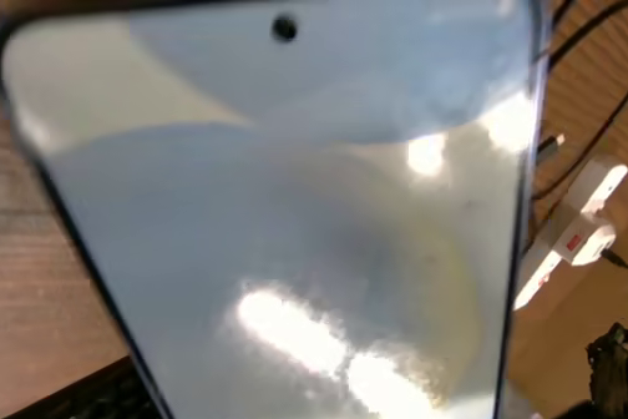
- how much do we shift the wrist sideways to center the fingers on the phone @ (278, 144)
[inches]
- Probably 0.5 in to the left.
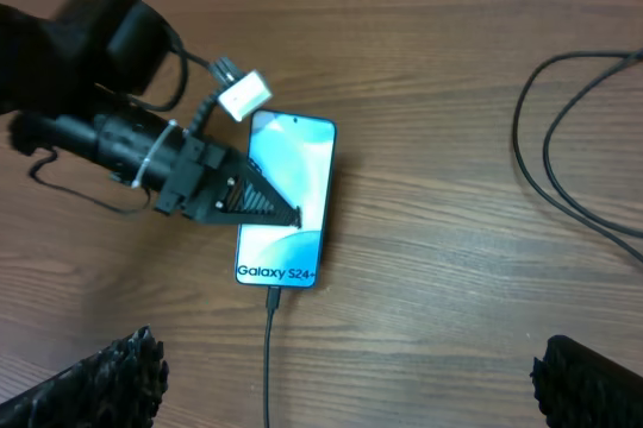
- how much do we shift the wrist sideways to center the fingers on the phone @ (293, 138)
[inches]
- Probably 2.3 in to the left.
